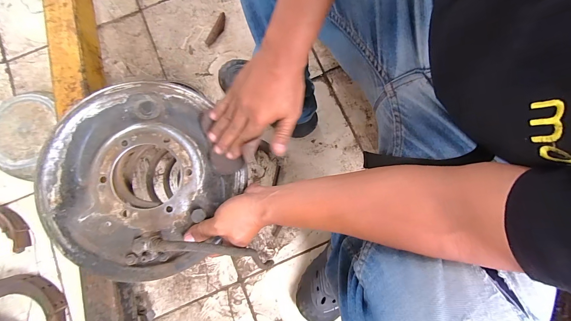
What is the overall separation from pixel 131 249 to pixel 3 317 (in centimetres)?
55.1

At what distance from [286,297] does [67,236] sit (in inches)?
18.23

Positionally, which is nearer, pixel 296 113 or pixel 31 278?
pixel 296 113

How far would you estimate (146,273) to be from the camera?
1.143ft

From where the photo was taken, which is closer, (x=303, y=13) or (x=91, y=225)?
(x=303, y=13)

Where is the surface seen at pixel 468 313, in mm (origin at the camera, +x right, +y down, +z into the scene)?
(142, 118, 208)

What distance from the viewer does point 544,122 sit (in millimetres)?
184

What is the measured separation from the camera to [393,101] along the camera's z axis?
1.206 feet

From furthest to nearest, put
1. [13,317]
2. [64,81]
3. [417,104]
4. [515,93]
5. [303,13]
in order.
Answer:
1. [13,317]
2. [64,81]
3. [417,104]
4. [303,13]
5. [515,93]

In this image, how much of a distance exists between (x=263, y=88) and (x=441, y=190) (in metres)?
0.219

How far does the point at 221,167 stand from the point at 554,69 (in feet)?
1.134

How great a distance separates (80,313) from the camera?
637 mm

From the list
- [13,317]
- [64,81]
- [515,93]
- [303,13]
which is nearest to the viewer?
[515,93]

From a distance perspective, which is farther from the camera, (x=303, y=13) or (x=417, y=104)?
(x=417, y=104)

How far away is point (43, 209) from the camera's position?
34.6cm

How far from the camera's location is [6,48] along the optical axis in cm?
75.1

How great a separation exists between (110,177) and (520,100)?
455 mm

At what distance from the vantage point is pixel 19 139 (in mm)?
573

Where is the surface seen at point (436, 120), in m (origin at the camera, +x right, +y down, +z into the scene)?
(0.185, -0.050, 0.330)

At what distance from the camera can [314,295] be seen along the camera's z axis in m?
0.581

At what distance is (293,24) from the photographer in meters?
0.286

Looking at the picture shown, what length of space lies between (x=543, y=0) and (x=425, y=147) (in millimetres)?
180

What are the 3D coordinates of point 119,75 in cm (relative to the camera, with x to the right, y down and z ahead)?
(-45.7, -23.4, 73.9)
